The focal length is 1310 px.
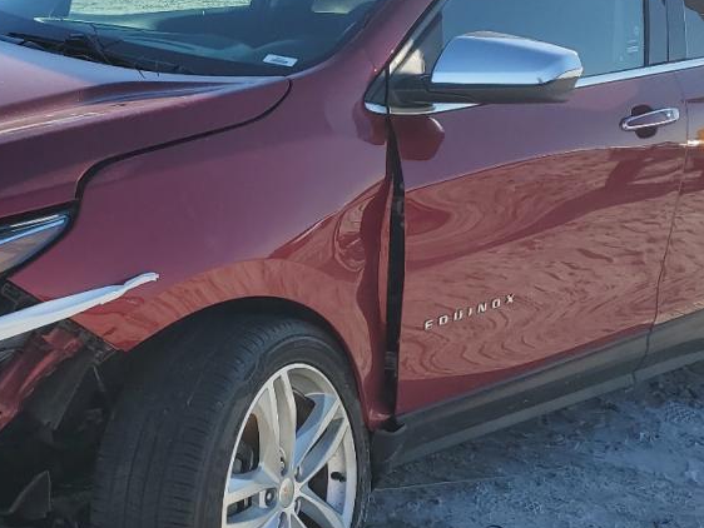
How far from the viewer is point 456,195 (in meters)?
3.42

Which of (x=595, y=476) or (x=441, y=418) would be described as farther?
(x=595, y=476)

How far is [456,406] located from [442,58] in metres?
0.98

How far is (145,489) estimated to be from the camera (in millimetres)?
2858

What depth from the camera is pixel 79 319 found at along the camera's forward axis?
2697 mm

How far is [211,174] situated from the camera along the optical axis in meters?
2.91

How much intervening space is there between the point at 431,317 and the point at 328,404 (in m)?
0.40

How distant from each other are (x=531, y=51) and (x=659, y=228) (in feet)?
3.47

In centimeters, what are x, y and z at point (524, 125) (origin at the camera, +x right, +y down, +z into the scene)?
(46, -37, 360)

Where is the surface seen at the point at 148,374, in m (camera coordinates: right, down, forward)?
(-0.45, 0.25, 2.90)

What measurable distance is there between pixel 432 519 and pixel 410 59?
1466 millimetres

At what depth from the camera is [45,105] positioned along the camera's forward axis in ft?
9.73

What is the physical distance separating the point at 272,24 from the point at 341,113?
48cm

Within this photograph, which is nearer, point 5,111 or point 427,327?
point 5,111

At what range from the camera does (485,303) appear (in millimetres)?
3609

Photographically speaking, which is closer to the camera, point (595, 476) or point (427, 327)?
point (427, 327)

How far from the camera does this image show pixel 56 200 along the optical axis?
268 centimetres

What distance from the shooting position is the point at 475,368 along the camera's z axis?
12.1 ft

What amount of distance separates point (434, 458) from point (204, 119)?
1915 mm

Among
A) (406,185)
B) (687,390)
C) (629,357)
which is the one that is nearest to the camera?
(406,185)

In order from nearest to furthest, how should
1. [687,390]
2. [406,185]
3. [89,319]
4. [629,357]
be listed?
[89,319]
[406,185]
[629,357]
[687,390]

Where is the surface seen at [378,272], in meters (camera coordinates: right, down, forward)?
(0.07, 0.02, 3.29)

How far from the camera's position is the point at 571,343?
13.1 ft
